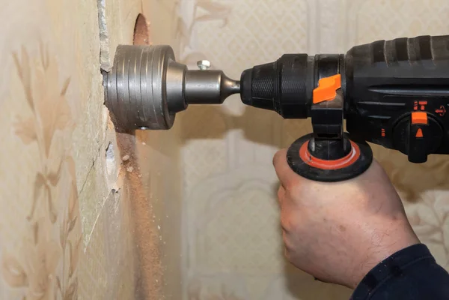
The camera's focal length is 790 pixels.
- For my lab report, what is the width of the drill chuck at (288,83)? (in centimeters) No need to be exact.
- 5 centimeters
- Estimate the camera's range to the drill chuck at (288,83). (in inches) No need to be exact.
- 24 inches
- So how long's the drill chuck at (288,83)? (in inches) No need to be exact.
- 3 inches
